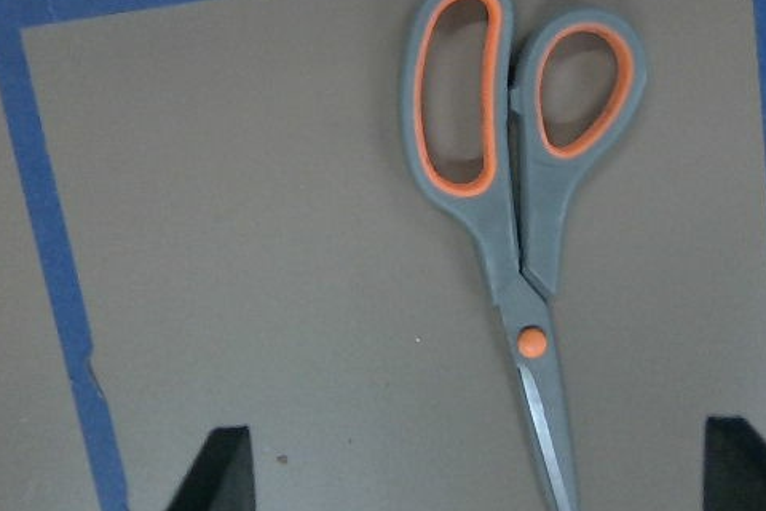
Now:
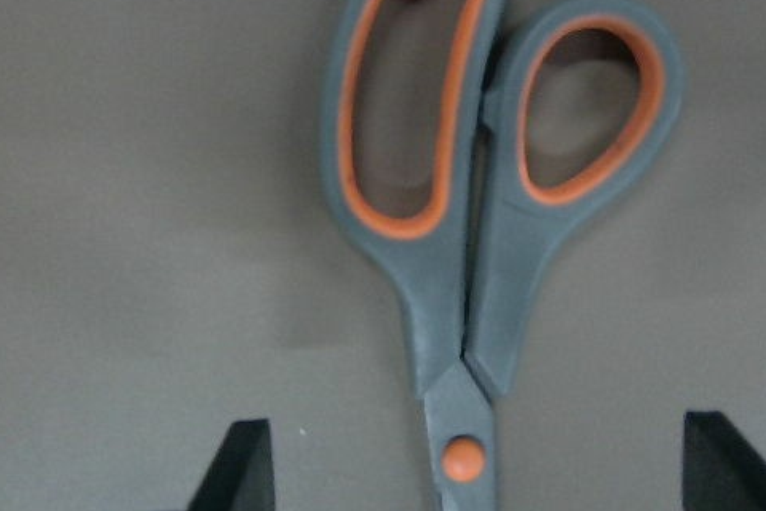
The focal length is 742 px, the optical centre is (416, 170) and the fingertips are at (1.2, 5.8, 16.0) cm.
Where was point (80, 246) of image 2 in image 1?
[248, 234]
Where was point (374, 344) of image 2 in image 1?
[458, 271]
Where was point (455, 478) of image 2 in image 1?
[528, 355]
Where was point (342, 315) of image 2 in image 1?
[433, 254]
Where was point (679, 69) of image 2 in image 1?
[641, 50]
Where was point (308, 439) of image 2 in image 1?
[423, 345]
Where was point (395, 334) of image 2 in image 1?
[471, 262]
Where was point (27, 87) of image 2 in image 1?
[201, 132]
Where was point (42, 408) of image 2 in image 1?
[238, 344]
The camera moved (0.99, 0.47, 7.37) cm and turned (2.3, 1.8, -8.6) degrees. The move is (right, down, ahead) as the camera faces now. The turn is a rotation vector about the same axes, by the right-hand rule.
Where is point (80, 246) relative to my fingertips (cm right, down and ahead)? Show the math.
Match in image 1: (248, 234)
Lens distortion: small
Without the rotation = (248, 234) rotated by (-2.3, -1.8, 8.6) degrees = (213, 237)
Parallax in x = 213 - 80 = 133 px
Pixels from centre = 213 - 416 = -203 px
Depth = (focal length * move right - pixels from centre * move ahead) / parallax = (742 * 0.99 - (-203) * 7.37) / 133 = (734.58 - (-1496.11)) / 133 = 2230.69 / 133 = 16.8 cm
Right of the camera = (x - centre x) * depth / focal length = (80 - 416) * 16.8 / 742 = -7.6 cm
Down from the camera = (y - centre y) * depth / focal length = (246 - 170) * 16.8 / 742 = 1.7 cm
From the fingertips = (right, down, depth) - fingertips = (-7.6, 1.7, 16.8) - (1.2, 5.8, 16.0) = (-8.8, -4.1, 0.8) cm
If I closed now, would that point be between the fingertips? no
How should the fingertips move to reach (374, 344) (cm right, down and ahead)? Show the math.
Match in image 1: (458, 271)
Lens distortion: small
Without the rotation = (458, 271) rotated by (-2.3, -1.8, 8.6) degrees = (417, 305)
Parallax in x = 417 - 374 = 43 px
Pixels from centre = 417 - 416 = 1 px
Depth = (focal length * move right - pixels from centre * move ahead) / parallax = (742 * 0.99 - 1 * 7.37) / 43 = (734.58 - 7.37) / 43 = 727.21 / 43 = 16.9 cm
Right of the camera = (x - centre x) * depth / focal length = (374 - 416) * 16.9 / 742 = -1.0 cm
Down from the camera = (y - centre y) * depth / focal length = (344 - 170) * 16.9 / 742 = 4.0 cm
From the fingertips = (right, down, depth) - fingertips = (-1.0, 4.0, 16.9) - (1.2, 5.8, 16.0) = (-2.2, -1.8, 0.9) cm
If I closed now, would that point be between the fingertips? maybe
